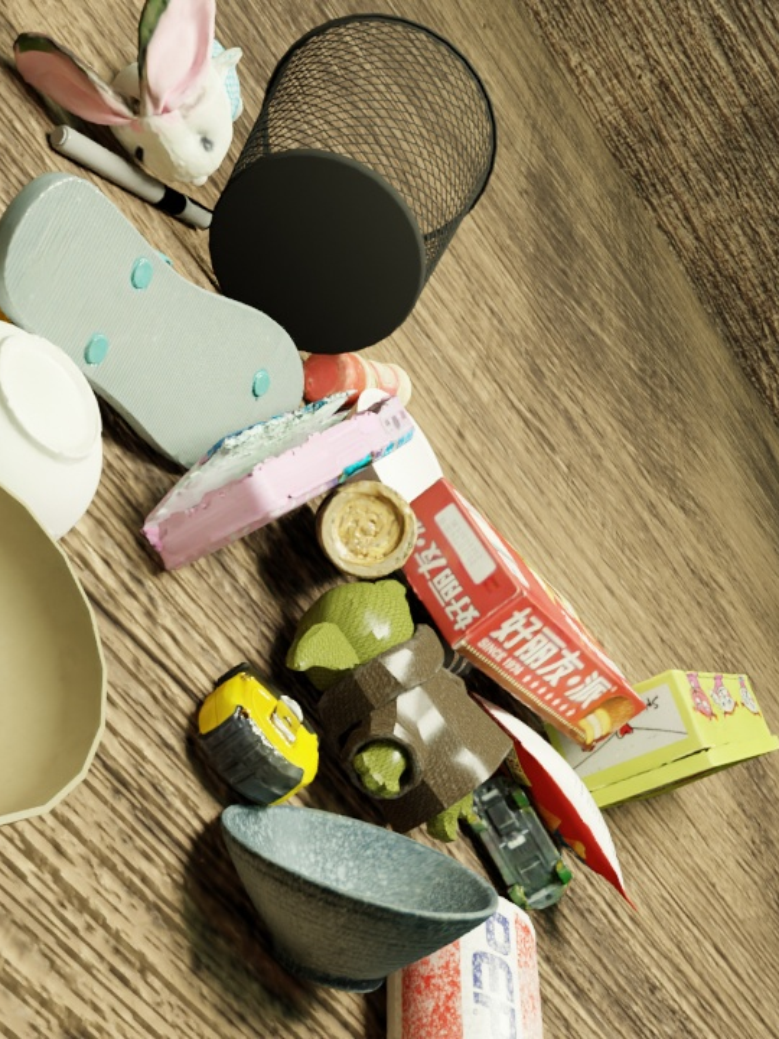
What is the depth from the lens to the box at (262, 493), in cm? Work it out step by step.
Edges: (148, 544), (411, 421)
True size across the view: about 16.7 cm
Size in the image = sqrt((411 - 148)^2 + (544 - 421)^2) = 290 px
Focal length: about 1320 px
Depth = focal length * true size / size in the image = 1320 * 16.7 / 290 = 76.0 cm
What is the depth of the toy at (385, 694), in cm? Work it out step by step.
Edges: (318, 598), (468, 810)
True size across the view: about 14.7 cm
Size in the image = sqrt((468 - 318)^2 + (810 - 598)^2) = 260 px
Depth = focal length * true size / size in the image = 1320 * 14.7 / 260 = 74.6 cm
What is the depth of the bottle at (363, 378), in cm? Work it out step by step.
Edges: (304, 376), (410, 379)
True size across the view: about 7.7 cm
Size in the image = sqrt((410 - 304)^2 + (379 - 376)^2) = 106 px
Depth = focal length * true size / size in the image = 1320 * 7.7 / 106 = 95.9 cm
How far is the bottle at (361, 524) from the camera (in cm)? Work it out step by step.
Edges: (367, 479), (367, 579)
True size across the view: about 6.0 cm
Size in the image = 579 - 479 = 100 px
Depth = focal length * true size / size in the image = 1320 * 6.0 / 100 = 79.2 cm
